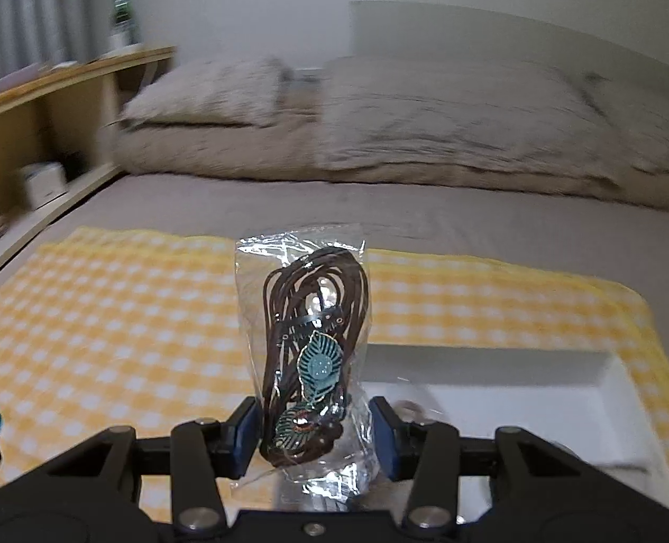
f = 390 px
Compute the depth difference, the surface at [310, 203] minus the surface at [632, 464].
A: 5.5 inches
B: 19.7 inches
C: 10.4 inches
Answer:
B: 19.7 inches
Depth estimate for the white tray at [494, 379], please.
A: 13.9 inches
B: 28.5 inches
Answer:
A: 13.9 inches
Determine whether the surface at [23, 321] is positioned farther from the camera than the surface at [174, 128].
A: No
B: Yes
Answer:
A: No
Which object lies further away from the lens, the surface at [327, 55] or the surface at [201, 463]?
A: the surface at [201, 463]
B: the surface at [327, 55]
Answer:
B: the surface at [327, 55]
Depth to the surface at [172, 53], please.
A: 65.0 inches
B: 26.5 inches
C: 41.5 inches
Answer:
C: 41.5 inches
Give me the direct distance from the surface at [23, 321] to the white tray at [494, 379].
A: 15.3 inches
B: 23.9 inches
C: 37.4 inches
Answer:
B: 23.9 inches
